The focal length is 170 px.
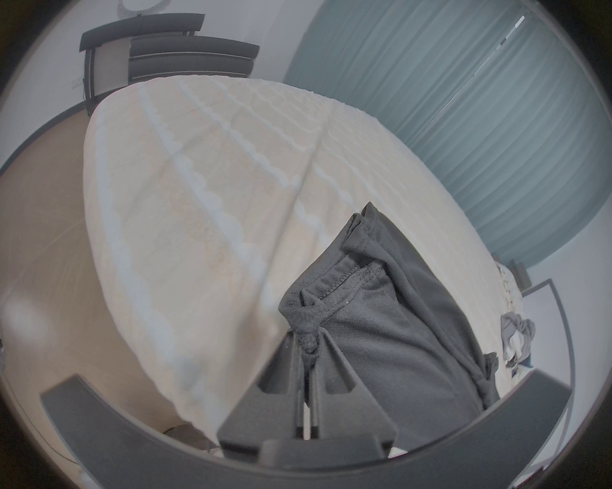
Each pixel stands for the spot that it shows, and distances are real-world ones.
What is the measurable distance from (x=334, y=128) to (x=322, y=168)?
8.54 inches

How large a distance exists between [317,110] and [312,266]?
18.03 inches

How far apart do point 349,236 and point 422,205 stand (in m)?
0.324

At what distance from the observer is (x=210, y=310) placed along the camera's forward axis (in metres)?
0.082

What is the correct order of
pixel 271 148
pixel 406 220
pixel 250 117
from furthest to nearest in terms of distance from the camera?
pixel 406 220 → pixel 250 117 → pixel 271 148

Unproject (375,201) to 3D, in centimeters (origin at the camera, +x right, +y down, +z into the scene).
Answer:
(10.6, -6.6, 23.4)

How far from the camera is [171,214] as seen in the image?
0.095 m

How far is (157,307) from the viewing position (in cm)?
6.9

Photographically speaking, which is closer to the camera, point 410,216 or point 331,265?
point 331,265

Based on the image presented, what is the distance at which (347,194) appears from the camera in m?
0.207

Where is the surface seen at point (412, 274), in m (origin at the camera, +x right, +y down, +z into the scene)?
(0.120, 0.034, 0.164)

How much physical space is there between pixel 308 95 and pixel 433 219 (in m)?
0.547

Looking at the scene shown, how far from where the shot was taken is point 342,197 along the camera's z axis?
19.7 centimetres

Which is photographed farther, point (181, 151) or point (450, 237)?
point (450, 237)

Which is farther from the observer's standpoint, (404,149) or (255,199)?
(404,149)

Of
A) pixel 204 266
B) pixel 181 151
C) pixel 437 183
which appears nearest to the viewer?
pixel 204 266

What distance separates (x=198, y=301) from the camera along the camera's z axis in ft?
0.265

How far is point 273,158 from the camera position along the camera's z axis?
7.00 inches

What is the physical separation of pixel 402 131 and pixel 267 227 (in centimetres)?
163.8

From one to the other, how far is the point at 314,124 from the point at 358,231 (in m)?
0.279

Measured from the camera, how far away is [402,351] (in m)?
0.114

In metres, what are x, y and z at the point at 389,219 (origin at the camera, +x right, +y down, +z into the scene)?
(0.126, -0.038, 0.229)

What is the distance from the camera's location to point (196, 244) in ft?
0.312
